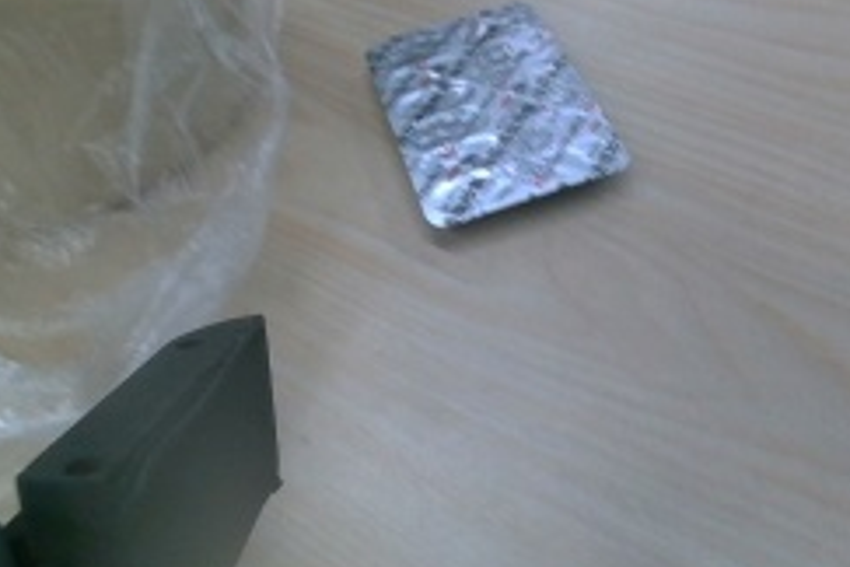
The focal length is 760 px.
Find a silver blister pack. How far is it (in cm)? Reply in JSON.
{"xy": [508, 138], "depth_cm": 21.2}
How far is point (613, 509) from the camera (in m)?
0.158
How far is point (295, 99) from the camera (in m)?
0.246
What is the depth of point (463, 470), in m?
0.167
